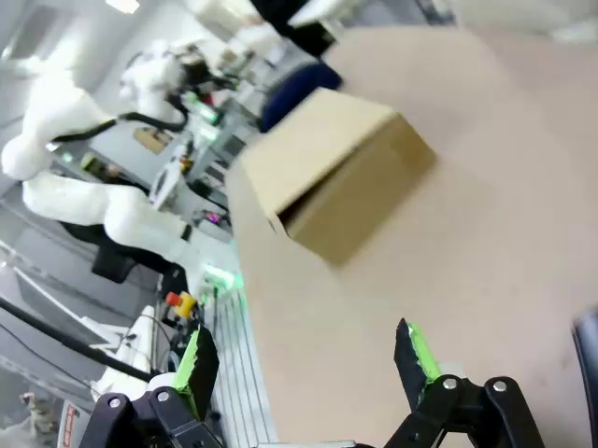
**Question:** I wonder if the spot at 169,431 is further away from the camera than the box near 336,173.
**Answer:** No.

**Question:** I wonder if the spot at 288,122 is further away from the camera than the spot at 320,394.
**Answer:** Yes.

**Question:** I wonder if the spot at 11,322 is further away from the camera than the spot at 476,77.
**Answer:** Yes.

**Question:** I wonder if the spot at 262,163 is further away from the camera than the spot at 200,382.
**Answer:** Yes.

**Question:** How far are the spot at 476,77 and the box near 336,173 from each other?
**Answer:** About 25.4 centimetres.

